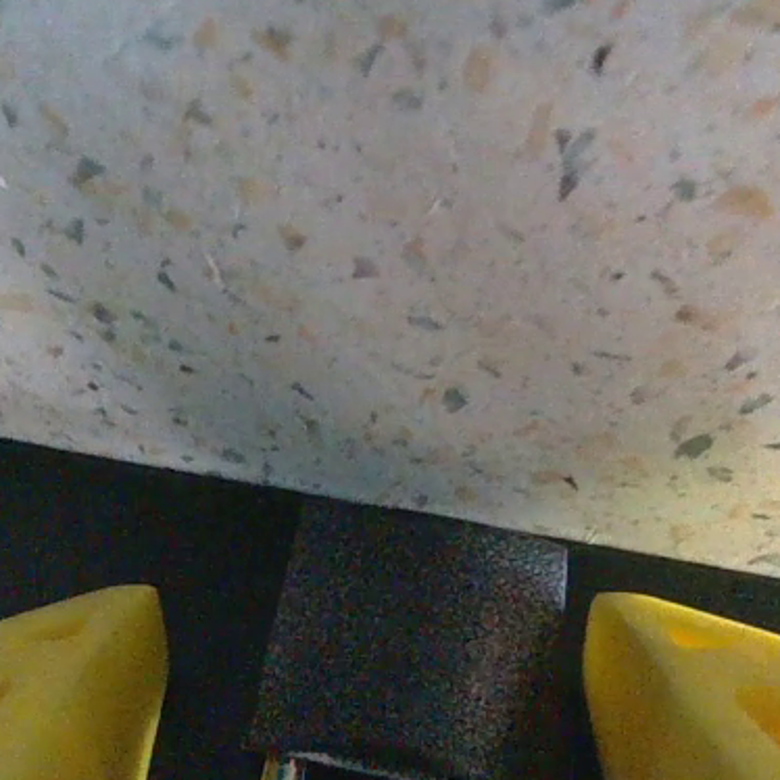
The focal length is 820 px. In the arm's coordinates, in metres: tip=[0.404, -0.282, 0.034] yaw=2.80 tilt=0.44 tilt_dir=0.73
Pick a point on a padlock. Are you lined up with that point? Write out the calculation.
Padlock: at (413, 639)
Where the gripper would land: (371, 632)
Error right in the picture ≈ 0.005 m
Error up in the picture ≈ 0.008 m
Picture right, in the arm's axes = (cos(yaw), sin(yaw)) = (cos(2.80), sin(2.80)) = (-0.942, 0.335)
Picture up, in the arm's axes = (-sin(yaw), cos(yaw)) = (-0.335, -0.942)
Move = error right × picture right + error up × picture up = 0.005 × (-0.942, 0.335) + 0.008 × (-0.335, -0.942) = (-0.007, -0.006) m
Target = tip + move = (0.404, -0.282) + (-0.007, -0.006) = (0.397, -0.288) m
Distance to move = √((-0.007)² + (-0.006)²) = 0.009 m
Lined up (within 0.02 m)? 0.009 < 0.02, so yes
